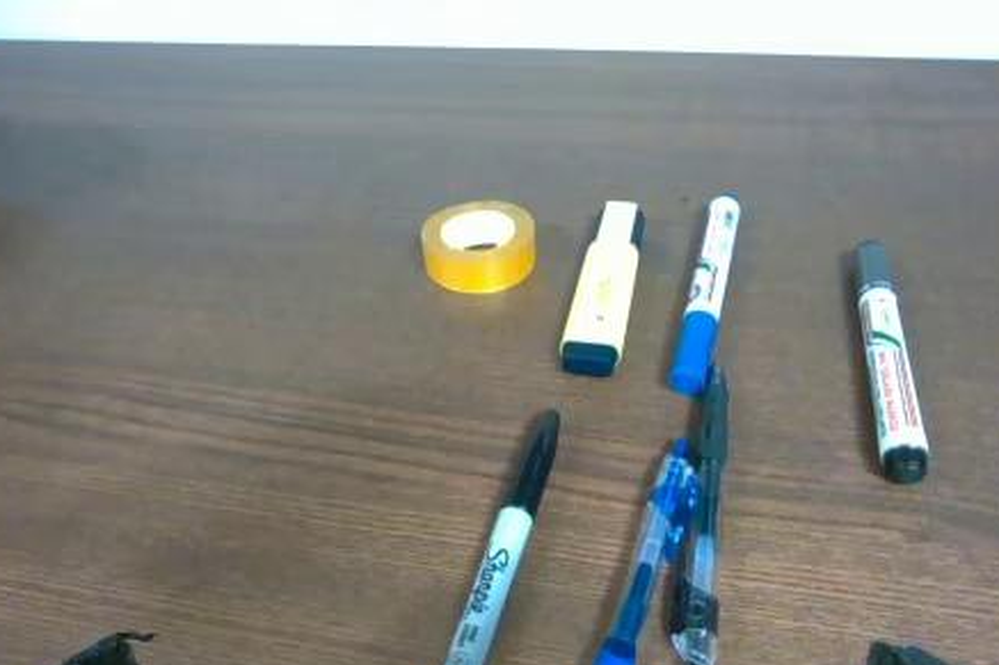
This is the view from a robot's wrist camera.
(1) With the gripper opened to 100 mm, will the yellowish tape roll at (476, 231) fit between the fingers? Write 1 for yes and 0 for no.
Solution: 1
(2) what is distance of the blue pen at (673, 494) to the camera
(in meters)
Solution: About 0.263 m.
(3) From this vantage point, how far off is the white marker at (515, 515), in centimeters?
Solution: The camera is 25.7 cm from the white marker at (515, 515).
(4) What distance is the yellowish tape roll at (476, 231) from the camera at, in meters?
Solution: That's 0.376 m.
